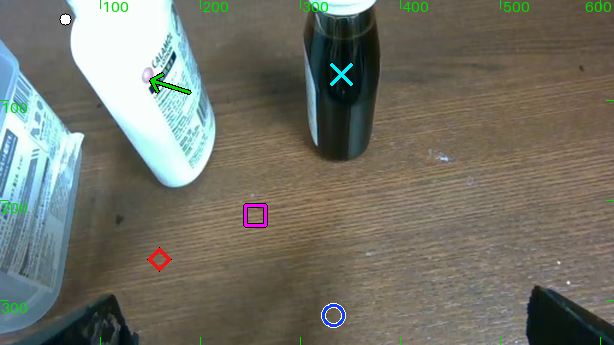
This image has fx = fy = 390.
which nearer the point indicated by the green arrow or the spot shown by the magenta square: point indicated by the green arrow
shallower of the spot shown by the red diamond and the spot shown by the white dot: spot shown by the red diamond
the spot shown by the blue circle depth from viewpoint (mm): 182
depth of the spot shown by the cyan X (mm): 171
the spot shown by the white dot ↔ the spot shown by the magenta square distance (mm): 242
